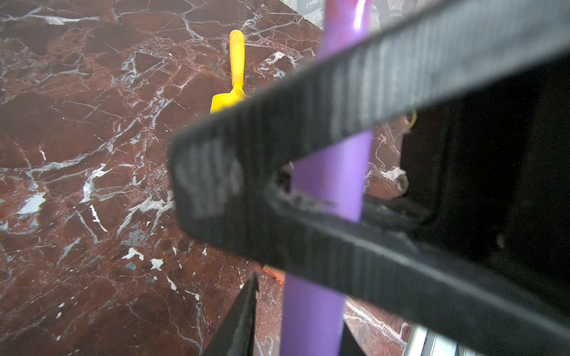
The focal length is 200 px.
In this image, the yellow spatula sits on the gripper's left.
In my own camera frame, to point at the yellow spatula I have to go up.
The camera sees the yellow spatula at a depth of 32 centimetres.
